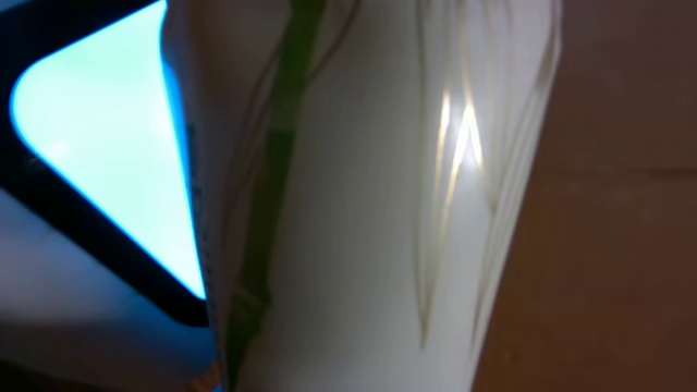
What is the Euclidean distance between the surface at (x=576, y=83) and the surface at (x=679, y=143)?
4.9 centimeters
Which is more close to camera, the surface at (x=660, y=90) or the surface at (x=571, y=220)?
the surface at (x=660, y=90)
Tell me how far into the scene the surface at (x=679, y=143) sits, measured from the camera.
14.6 centimeters
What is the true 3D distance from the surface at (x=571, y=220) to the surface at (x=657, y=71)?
8.3 centimeters
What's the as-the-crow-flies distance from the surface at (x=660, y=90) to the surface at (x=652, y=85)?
0.4 centimeters
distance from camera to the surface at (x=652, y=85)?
13.7 centimeters
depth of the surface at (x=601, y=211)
17.9 centimeters
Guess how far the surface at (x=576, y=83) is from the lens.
14.7 centimeters
